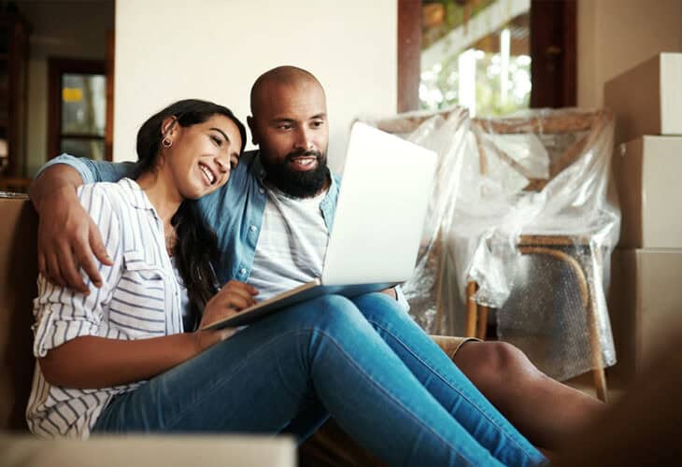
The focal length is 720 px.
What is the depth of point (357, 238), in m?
0.937
